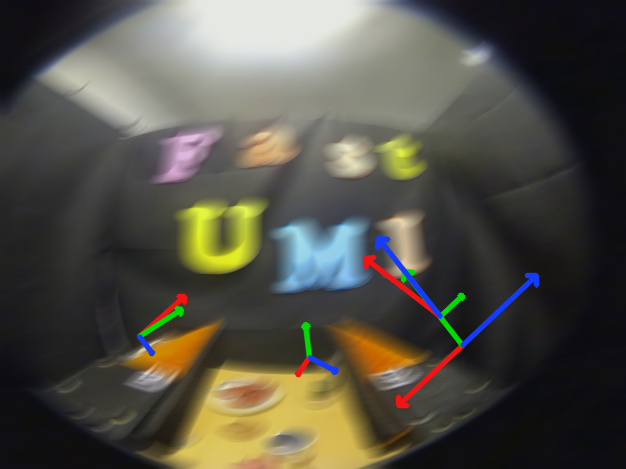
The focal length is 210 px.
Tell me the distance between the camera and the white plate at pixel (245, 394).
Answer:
Close to 17.2 inches.
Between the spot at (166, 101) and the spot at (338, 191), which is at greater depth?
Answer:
The spot at (166, 101), by depth.
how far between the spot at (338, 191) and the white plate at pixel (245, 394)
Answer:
Straight line: 36.3 inches.
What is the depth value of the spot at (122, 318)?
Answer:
24.4 inches or so.
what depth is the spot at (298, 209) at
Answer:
33.3 inches.
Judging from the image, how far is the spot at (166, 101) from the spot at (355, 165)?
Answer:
Best guess: 82.1 inches.
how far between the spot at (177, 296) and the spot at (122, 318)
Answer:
Around 14.7 inches.
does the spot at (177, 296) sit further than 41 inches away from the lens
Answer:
No.
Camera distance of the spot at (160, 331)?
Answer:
Around 25.7 inches.
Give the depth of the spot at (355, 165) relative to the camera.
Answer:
It's roughly 36.7 inches from the lens.
